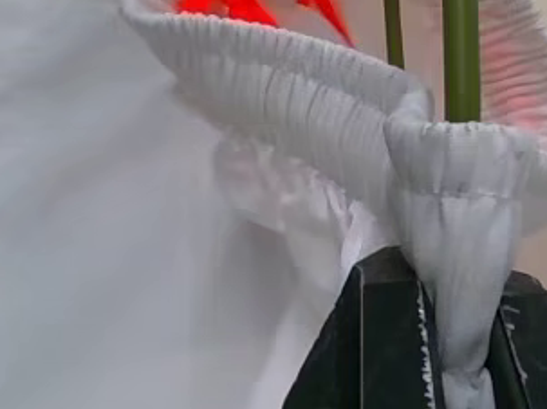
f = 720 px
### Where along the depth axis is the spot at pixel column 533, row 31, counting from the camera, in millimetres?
122 millimetres from the camera.

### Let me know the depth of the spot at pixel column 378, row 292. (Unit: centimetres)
The camera is 7.2 centimetres from the spot at pixel column 378, row 292.

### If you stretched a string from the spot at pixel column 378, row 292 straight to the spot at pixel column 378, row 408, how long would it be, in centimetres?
Around 1.5 centimetres, point to point.

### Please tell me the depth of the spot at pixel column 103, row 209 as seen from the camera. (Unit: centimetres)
I'd estimate 24.5 centimetres.

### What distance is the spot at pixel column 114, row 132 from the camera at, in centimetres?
Roughly 26.6 centimetres from the viewpoint.

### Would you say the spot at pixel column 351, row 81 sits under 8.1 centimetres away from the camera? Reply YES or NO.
NO

